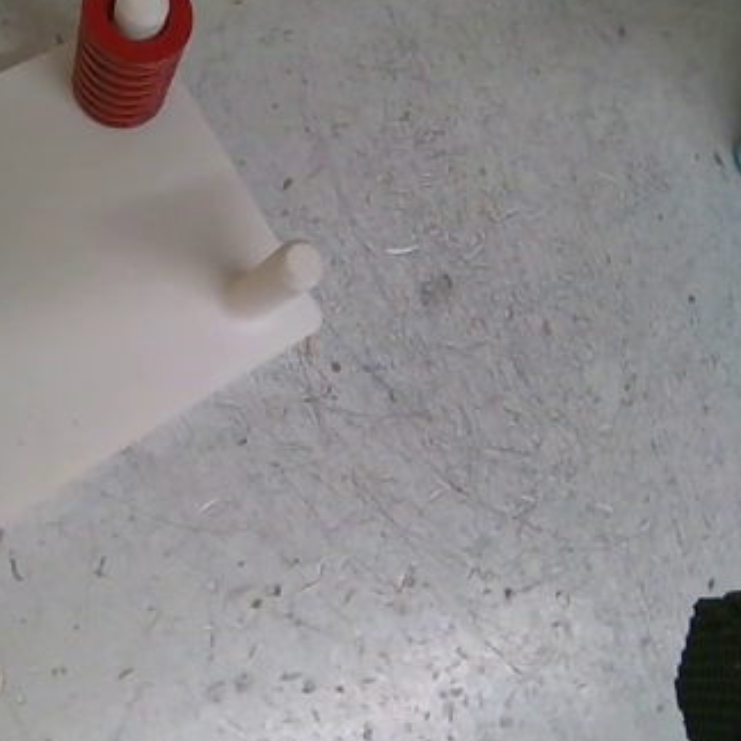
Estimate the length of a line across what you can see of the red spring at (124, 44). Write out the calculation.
Physical size ≈ 2.8 cm
Opposite edges: (78, 37), (182, 54)
Apparent size = √((182 - 78)² + (54 - 37)²) = 105 px
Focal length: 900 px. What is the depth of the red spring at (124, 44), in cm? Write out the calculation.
Depth = focal length × physical size / apparent size = 900 × 2.8 / 105 = 24.0 cm
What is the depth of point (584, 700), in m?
0.318
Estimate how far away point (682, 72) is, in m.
0.371
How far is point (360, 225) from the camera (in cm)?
31.9
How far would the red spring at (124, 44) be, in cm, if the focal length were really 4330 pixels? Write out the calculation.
Depth = focal length × physical size / apparent size = 4330 × 2.8 / 105 = 115.5 cm
